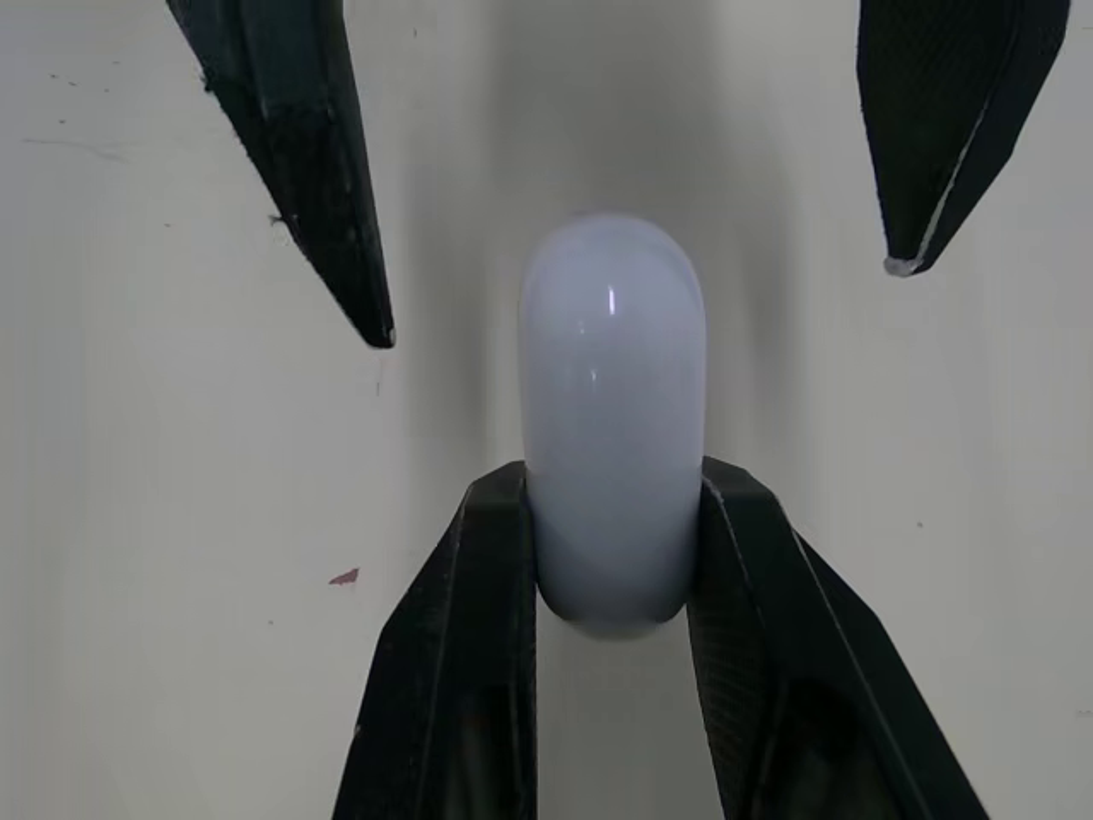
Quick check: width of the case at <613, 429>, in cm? About 2.1 centimetres.
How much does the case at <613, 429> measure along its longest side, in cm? About 4.9 centimetres.
